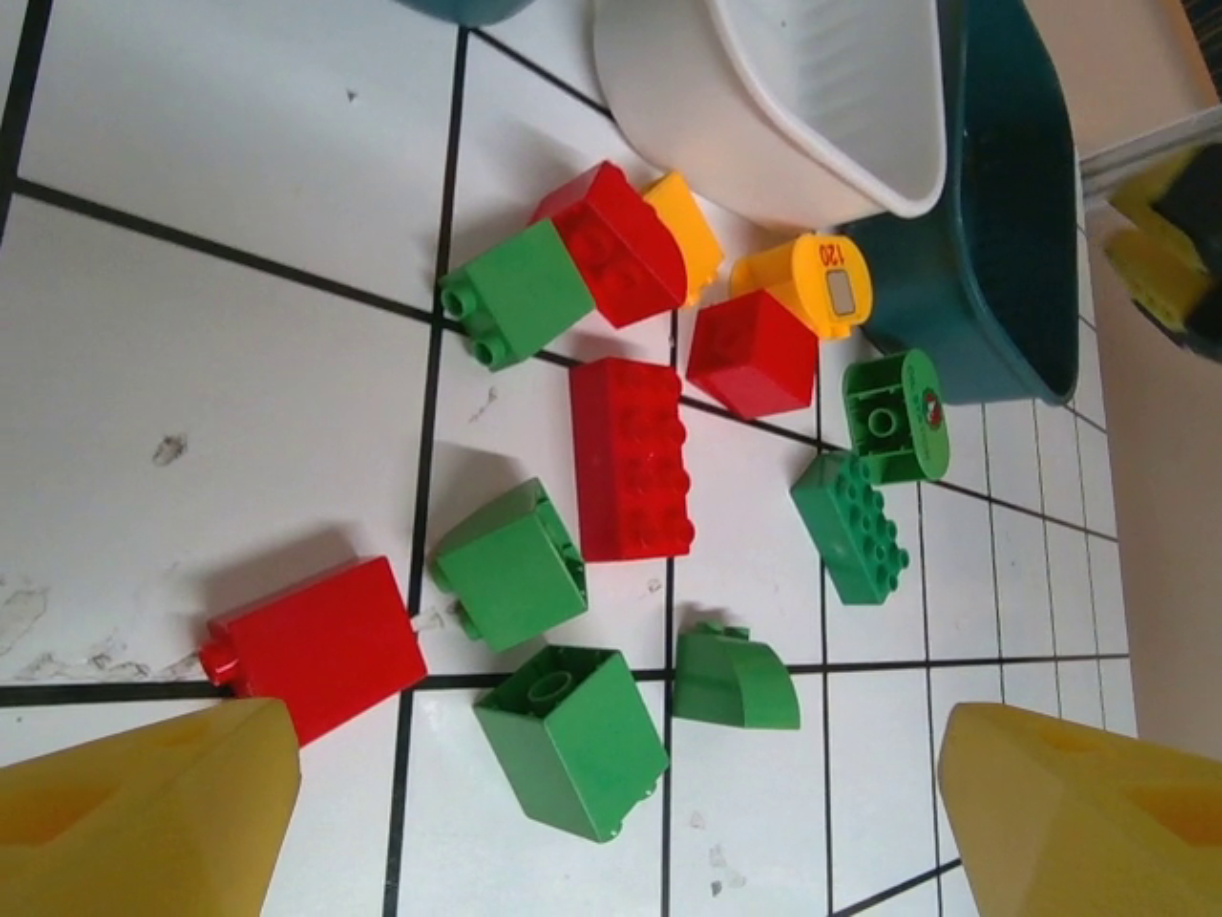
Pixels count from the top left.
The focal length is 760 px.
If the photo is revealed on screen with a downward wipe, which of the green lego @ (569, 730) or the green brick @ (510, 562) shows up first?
the green brick
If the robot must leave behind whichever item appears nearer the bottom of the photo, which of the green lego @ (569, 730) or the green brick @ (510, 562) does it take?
the green brick
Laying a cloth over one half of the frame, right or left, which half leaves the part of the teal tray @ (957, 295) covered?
right
